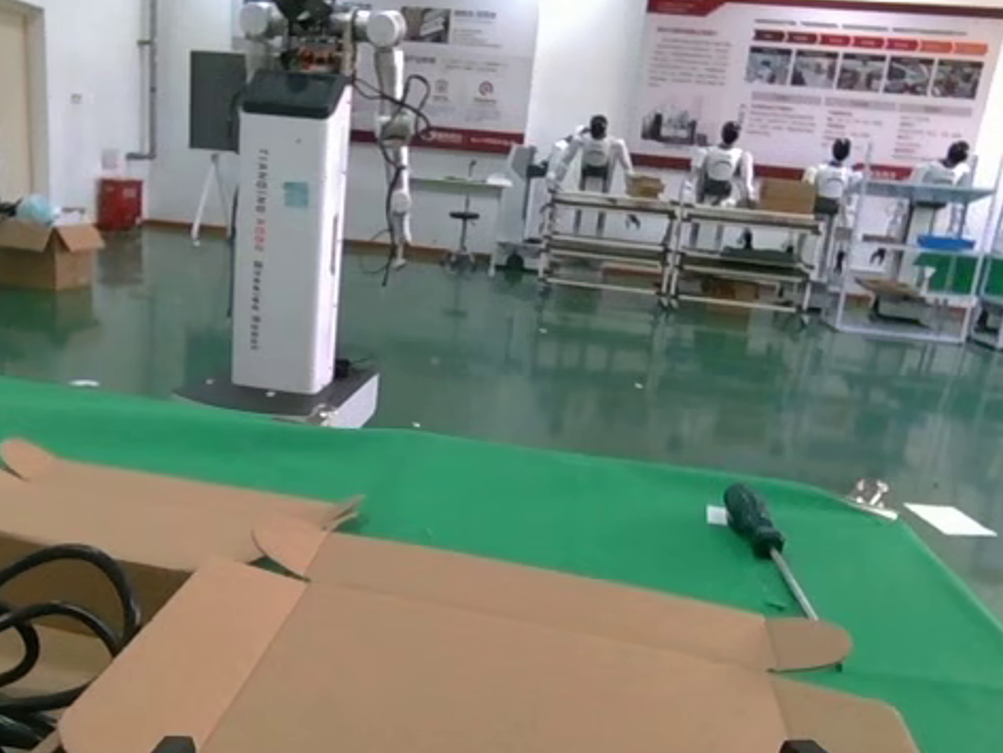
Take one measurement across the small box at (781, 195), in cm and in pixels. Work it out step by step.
Actual size ~ 37.9 cm
Edges: (762, 194), (815, 199)
Size in pixels = sqrt((815 - 762)**2 + (199 - 194)**2) = 53 px
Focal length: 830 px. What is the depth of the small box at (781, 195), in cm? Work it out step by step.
Depth = focal length * actual size / size in pixels = 830 * 37.9 / 53 = 593.5 cm
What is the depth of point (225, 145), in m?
6.736
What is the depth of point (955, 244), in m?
5.650
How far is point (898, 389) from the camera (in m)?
4.619
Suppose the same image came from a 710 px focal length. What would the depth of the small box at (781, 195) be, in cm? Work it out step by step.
Depth = focal length * actual size / size in pixels = 710 * 37.9 / 53 = 507.7 cm
